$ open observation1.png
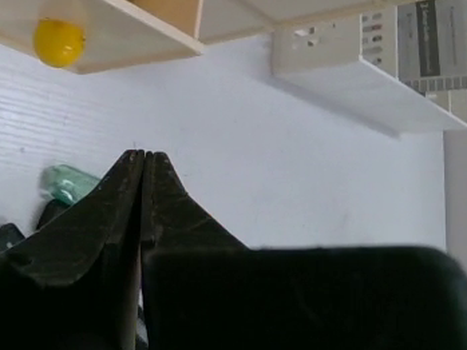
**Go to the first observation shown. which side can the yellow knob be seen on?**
Left

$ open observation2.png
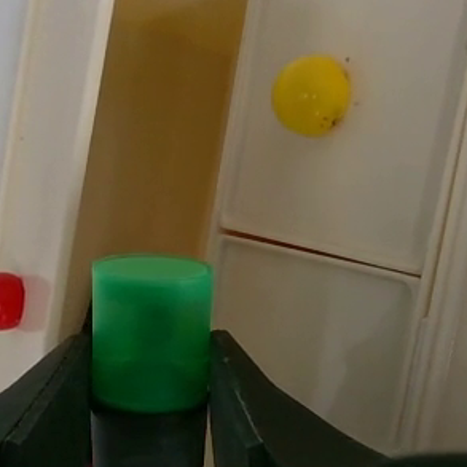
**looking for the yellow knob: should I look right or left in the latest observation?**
Right

